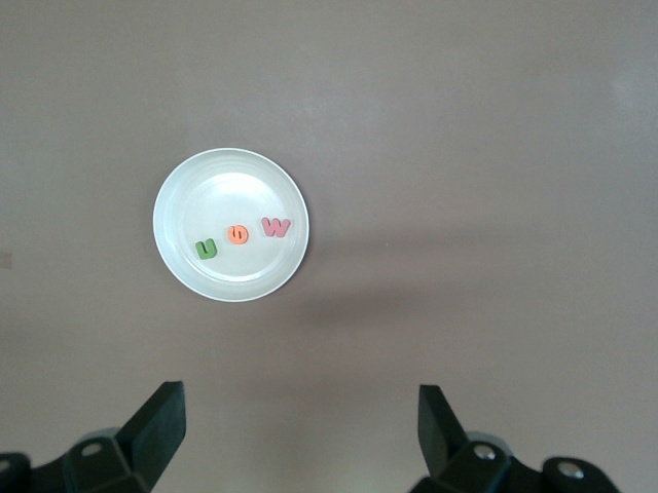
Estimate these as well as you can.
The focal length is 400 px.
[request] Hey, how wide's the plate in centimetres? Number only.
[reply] 19.7
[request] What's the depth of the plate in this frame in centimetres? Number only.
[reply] 52.5
